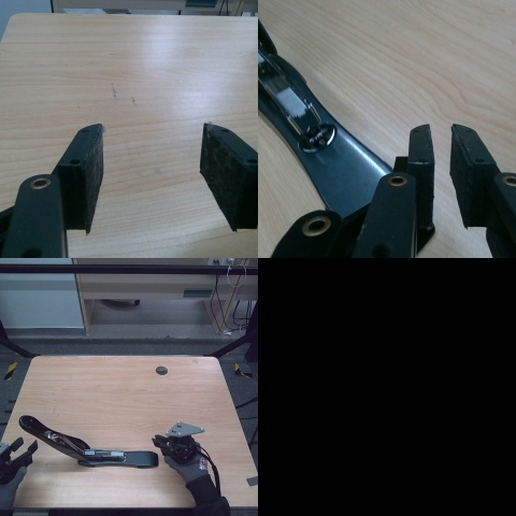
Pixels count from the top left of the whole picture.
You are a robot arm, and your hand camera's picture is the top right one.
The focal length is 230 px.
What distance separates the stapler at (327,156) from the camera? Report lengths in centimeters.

17.6

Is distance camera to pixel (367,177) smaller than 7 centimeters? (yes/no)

no

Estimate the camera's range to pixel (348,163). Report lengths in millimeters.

170

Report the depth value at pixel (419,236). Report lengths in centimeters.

14.3

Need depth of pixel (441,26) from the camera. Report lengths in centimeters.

28.1

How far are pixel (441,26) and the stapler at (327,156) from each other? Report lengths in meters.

0.211

